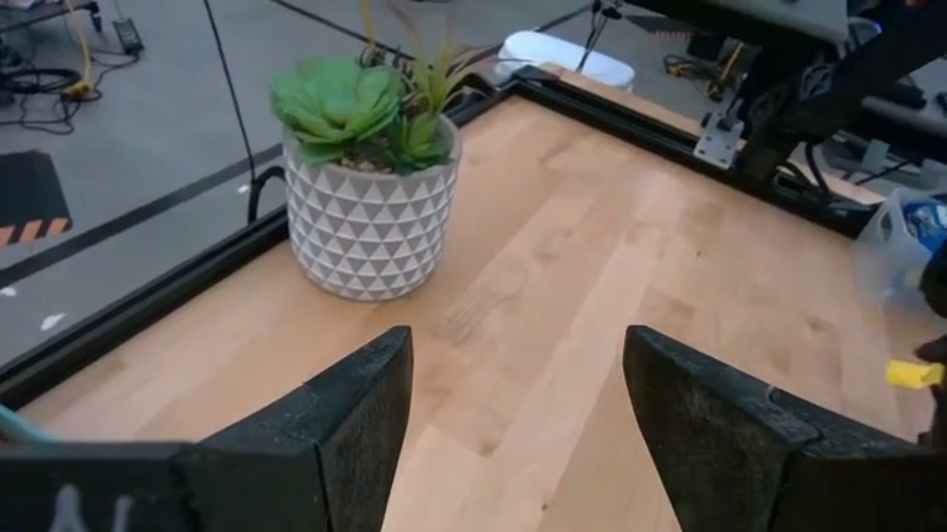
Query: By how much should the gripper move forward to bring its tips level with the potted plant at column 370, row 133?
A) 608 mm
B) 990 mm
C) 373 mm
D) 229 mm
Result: D
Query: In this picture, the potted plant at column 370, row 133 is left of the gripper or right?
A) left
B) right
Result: A
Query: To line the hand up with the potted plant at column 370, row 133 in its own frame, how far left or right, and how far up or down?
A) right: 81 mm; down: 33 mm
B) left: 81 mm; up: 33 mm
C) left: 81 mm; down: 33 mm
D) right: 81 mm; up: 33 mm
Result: B
